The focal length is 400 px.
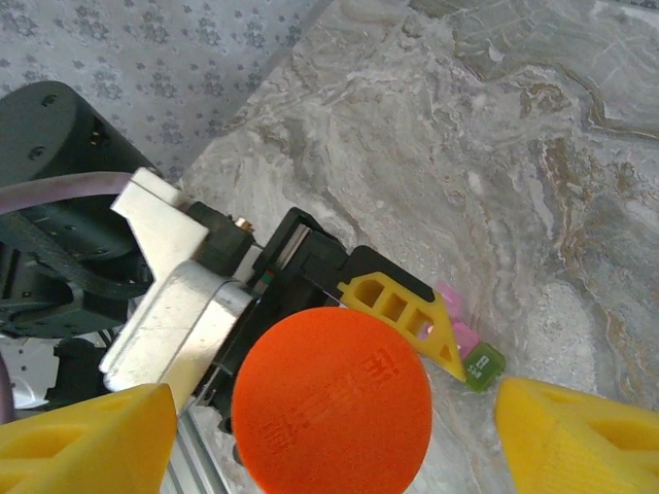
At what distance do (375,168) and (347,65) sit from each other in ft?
0.67

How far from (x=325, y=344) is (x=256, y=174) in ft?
1.83

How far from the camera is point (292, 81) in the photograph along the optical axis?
2.183 ft

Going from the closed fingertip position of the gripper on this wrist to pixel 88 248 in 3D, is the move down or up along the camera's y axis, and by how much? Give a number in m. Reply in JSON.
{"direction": "up", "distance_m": 0.035}

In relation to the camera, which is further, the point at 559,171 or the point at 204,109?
the point at 204,109

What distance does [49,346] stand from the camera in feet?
1.50

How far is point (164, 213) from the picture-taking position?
12.1 cm

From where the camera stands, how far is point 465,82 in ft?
1.65

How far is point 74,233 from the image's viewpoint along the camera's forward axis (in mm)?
164

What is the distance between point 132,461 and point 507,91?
0.52m

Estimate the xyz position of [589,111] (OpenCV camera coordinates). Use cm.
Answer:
(27.2, -14.3, 41.9)

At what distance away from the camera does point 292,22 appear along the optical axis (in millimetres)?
745

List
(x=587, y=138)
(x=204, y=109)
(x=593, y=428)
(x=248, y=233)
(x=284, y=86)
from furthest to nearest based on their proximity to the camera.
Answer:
(x=204, y=109), (x=284, y=86), (x=587, y=138), (x=248, y=233), (x=593, y=428)

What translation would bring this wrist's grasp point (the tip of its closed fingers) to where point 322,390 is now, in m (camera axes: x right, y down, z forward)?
(-0.003, -0.001, 0.004)

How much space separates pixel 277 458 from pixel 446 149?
17.72 inches

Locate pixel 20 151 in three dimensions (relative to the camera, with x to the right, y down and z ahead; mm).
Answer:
(-115, -35, 147)

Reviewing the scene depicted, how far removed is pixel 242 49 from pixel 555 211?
59.4cm

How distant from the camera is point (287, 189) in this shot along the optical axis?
1.917 feet

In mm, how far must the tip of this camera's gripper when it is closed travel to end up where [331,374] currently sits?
6

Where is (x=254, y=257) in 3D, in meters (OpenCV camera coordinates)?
(-0.033, 0.004, 0.174)

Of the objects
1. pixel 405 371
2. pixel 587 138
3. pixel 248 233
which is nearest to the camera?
pixel 405 371

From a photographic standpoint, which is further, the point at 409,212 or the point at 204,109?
the point at 204,109

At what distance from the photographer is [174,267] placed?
12.0 centimetres

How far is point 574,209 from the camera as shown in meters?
0.39

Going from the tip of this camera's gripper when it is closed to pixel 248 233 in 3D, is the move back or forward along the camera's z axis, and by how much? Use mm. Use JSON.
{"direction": "forward", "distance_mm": 31}

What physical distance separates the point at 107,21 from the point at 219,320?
0.65 m
